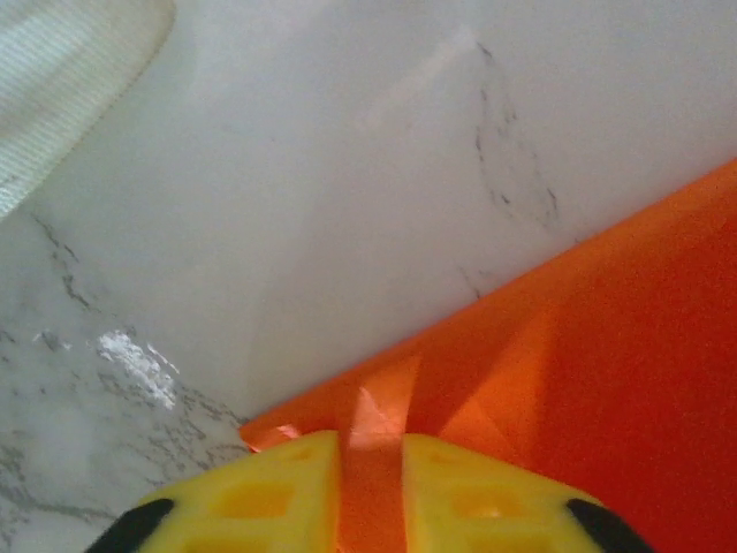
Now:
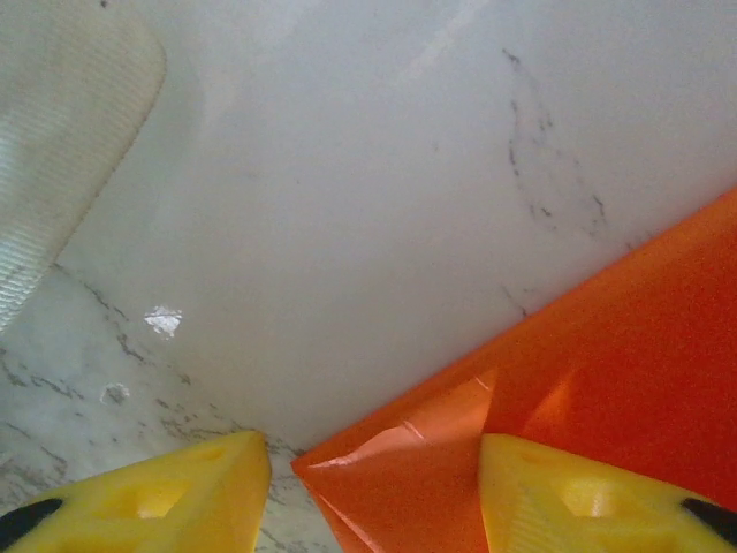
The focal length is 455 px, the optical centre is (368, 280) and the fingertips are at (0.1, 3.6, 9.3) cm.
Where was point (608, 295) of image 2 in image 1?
[547, 288]
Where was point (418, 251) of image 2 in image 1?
[383, 225]
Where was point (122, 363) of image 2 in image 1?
[64, 306]
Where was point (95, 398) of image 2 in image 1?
[27, 342]
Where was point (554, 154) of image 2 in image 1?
[516, 146]
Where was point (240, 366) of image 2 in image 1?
[191, 324]
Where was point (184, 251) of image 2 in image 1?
[150, 198]
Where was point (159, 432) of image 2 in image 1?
[94, 386]
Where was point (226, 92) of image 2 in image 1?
[222, 42]
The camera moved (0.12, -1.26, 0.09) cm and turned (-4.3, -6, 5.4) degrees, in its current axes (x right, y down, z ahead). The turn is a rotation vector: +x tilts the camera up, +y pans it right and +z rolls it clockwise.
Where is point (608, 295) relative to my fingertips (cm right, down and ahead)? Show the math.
Match in image 1: (547, 288)
Lens distortion: small
Without the rotation = (547, 288) rotated by (4.3, 6, -5.4) degrees = (603, 233)
Parallax in y = 233 - 295 = -62 px
Pixels from centre = 233 - 280 = -47 px
Depth = (focal length × move down - pixels from centre × move ahead) / parallax = (455 × (-1.26) - (-47) × 0.09) / (-62) = (-573.3 - (-4.23)) / (-62) = -569.07 / (-62) = 9.2 cm
Right of the camera = (x - centre x) × depth / focal length = (608 - 368) × 9.2 / 455 = 4.9 cm
Down from the camera = (y - centre y) × depth / focal length = (295 - 280) × 9.2 / 455 = 0.3 cm
Offset = (right, down, depth) - fingertips = (4.9, 0.3, 9.2) - (0.1, 3.6, 9.3) = (4.8, -3.3, -0.1) cm
Between the fingers? no
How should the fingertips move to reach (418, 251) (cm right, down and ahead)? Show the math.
Match in image 1: (383, 225)
Lens distortion: small
Without the rotation = (383, 225) rotated by (4.3, 6, -5.4) degrees = (424, 186)
Parallax in y = 186 - 251 = -65 px
Pixels from centre = 186 - 280 = -94 px
Depth = (focal length × move down - pixels from centre × move ahead) / parallax = (455 × (-1.26) - (-94) × 0.09) / (-65) = (-573.3 - (-8.46)) / (-65) = -564.84 / (-65) = 8.7 cm
Right of the camera = (x - centre x) × depth / focal length = (418 - 368) × 8.7 / 455 = 1.0 cm
Down from the camera = (y - centre y) × depth / focal length = (251 - 280) × 8.7 / 455 = -0.6 cm
Offset = (right, down, depth) - fingertips = (1.0, -0.6, 8.7) - (0.1, 3.6, 9.3) = (0.9, -4.2, -0.6) cm
Between the fingers? no
